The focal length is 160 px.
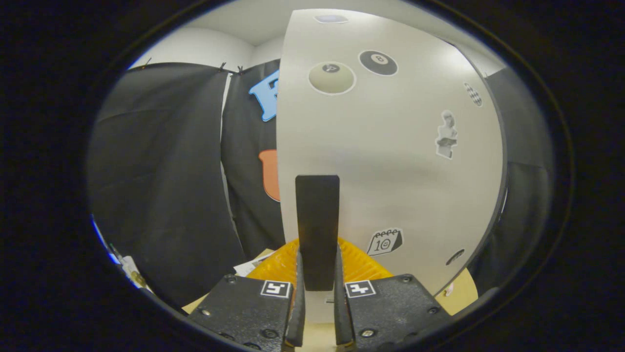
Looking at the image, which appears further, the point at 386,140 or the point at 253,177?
the point at 253,177

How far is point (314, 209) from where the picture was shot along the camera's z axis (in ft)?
0.363

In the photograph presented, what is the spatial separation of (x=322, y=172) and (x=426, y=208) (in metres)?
0.116

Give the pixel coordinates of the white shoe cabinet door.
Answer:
[390, 161]

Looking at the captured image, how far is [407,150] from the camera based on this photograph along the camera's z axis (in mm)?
128

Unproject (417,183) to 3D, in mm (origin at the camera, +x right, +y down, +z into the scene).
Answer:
(97, 1, 133)

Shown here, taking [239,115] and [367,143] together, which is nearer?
[367,143]

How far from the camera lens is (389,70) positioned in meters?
0.117

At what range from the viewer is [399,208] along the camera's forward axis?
0.457 ft

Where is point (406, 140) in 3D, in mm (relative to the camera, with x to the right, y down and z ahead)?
(82, -44, 126)

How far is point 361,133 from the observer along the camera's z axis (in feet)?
0.430

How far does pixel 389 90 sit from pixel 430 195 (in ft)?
0.419

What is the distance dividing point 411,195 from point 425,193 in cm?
1.7

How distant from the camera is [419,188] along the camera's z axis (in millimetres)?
133

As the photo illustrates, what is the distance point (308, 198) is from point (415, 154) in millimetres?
109

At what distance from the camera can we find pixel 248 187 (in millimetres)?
639

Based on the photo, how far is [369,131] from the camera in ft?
0.425
